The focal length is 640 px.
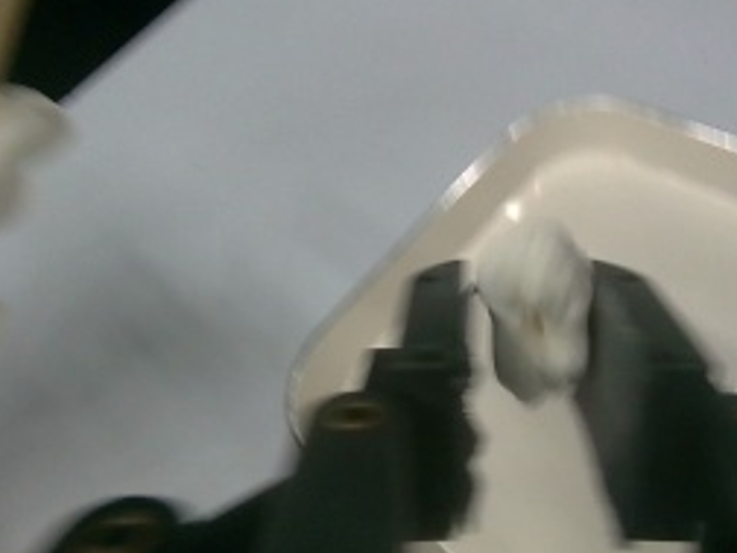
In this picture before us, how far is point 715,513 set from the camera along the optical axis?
6.2 cm

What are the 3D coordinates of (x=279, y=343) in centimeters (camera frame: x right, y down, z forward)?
(-3.1, 2.4, 23.7)

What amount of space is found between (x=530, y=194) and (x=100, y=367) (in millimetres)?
186

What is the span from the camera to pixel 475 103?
261 mm

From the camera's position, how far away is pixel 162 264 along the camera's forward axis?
0.965ft

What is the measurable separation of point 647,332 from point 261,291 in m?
0.19

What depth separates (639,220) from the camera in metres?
0.19

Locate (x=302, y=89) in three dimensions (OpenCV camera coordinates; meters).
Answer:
(-0.031, -0.093, 0.324)

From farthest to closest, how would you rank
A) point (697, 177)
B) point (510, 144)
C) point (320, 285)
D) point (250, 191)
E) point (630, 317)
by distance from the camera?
point (250, 191) > point (320, 285) > point (510, 144) > point (697, 177) > point (630, 317)

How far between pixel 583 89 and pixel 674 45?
3.8 centimetres

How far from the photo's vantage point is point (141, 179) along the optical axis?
1.118 ft

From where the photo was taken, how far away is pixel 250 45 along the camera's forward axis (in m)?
0.37

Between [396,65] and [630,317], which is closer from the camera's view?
[630,317]

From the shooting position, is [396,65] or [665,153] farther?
[396,65]

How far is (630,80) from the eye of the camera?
23.0cm

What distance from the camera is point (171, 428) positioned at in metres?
0.24

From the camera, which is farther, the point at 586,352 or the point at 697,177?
the point at 697,177

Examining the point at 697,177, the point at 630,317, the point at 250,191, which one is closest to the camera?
the point at 630,317

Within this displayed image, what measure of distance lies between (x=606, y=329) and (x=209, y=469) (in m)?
0.17

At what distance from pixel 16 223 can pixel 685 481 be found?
380 millimetres

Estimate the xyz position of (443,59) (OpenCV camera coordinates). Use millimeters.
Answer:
(35, -98, 287)

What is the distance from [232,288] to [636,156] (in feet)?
0.53

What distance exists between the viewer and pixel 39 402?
0.28 m
